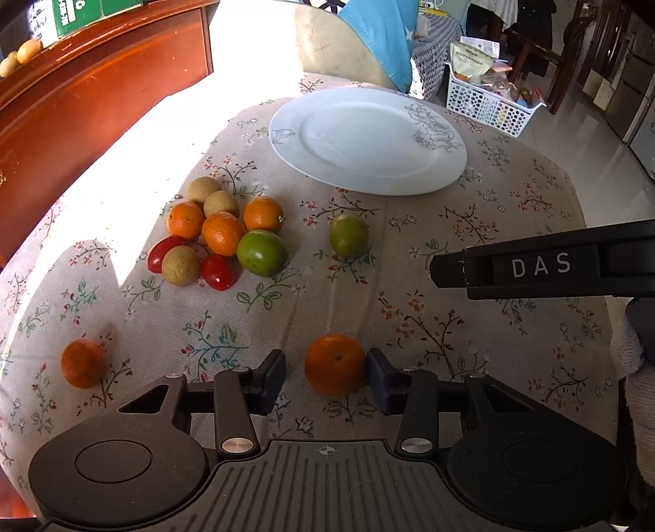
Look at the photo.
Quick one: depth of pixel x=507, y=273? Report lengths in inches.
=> Roughly 3.8in.
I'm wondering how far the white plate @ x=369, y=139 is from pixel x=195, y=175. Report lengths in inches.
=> Roughly 6.9in.
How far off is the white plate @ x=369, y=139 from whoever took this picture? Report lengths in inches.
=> Roughly 11.3in.
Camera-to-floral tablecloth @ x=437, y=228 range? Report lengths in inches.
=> Roughly 9.2in.
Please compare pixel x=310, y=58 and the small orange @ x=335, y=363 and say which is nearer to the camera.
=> The small orange @ x=335, y=363.
